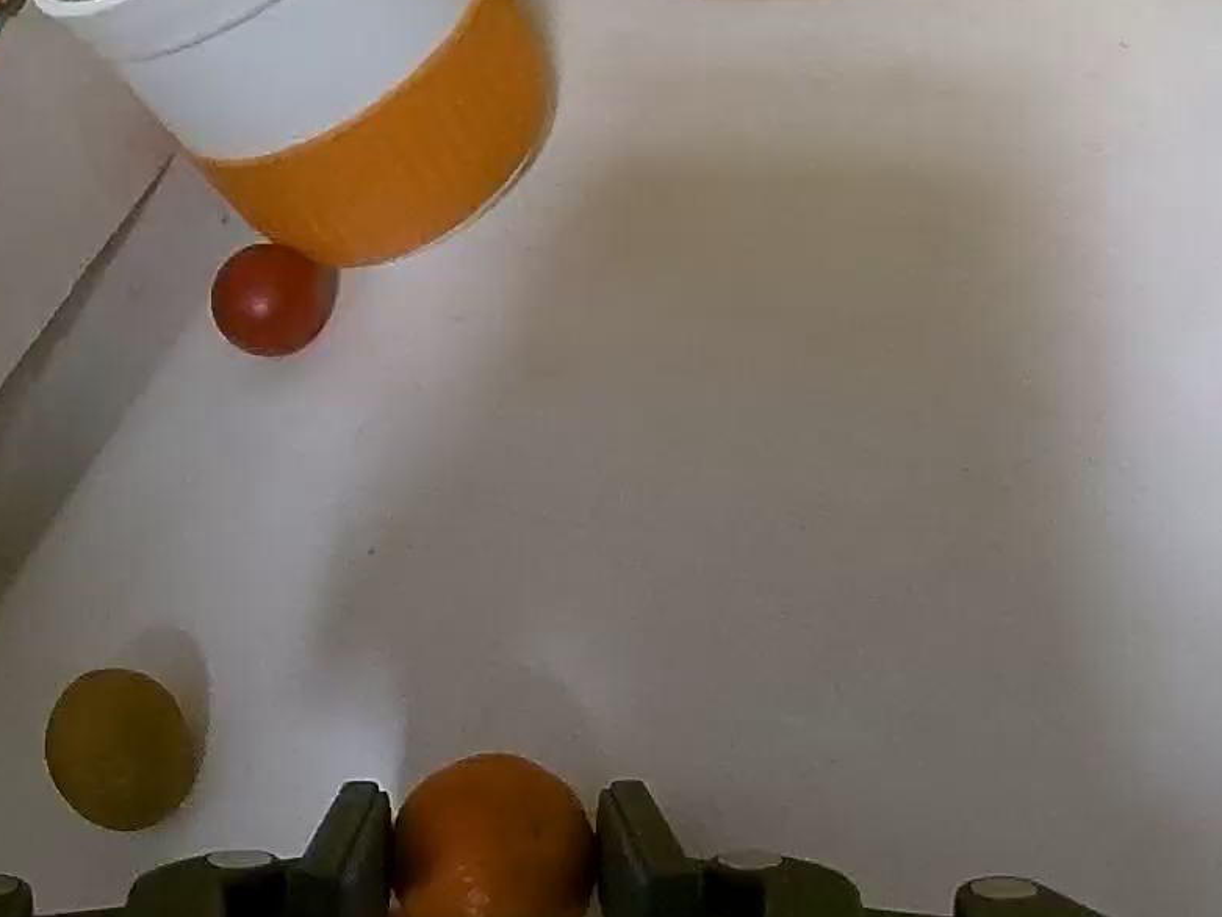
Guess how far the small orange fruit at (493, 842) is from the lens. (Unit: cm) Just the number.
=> 14.5
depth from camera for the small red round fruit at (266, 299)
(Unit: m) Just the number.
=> 0.247
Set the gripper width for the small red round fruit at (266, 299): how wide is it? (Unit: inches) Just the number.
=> 1.0
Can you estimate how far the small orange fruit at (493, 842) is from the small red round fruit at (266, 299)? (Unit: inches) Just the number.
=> 5.7
